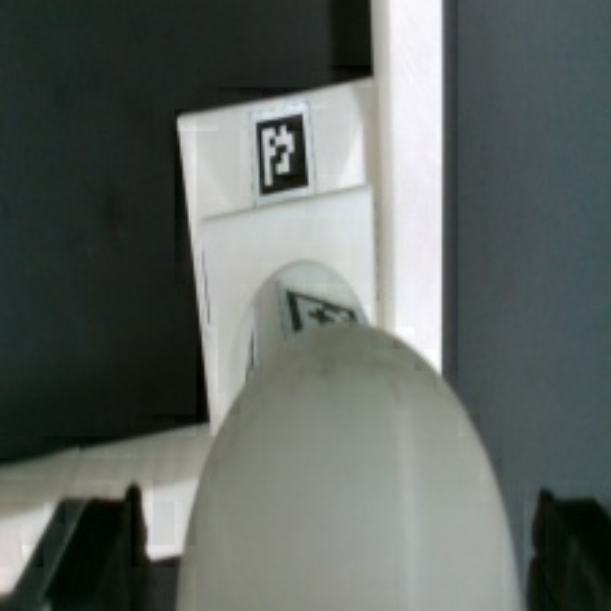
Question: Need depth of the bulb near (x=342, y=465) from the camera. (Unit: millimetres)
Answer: 63

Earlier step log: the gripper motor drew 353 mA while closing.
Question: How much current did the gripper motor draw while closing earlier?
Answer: It drew 353 mA while closing.

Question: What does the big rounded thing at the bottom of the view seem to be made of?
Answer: Smooth white plastic or frosted glass

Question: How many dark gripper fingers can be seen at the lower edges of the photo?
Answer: Two dark fingers are visible, one on each side.

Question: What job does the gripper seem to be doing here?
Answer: Possibly assembling a lamp

